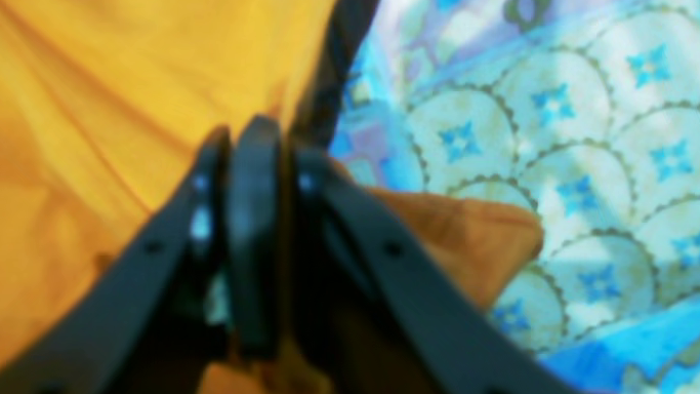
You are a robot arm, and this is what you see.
which is deeper the bench cover at x=690, y=86 or the spot at x=75, y=190
Answer: bench cover at x=690, y=86
which is deeper the spot at x=93, y=190 or the spot at x=692, y=277
Answer: spot at x=692, y=277
which is deeper the spot at x=600, y=234 or the spot at x=415, y=314
Answer: spot at x=600, y=234
which is deeper the spot at x=163, y=225 or the spot at x=615, y=187
Answer: spot at x=615, y=187
I want to know how far the bench cover at x=690, y=86 is from the spot at x=692, y=277. [cm]
Answer: 5.7
How much distance lies between the spot at x=615, y=187 and the spot at x=163, y=225, point to point? [cm]
Answer: 14.0
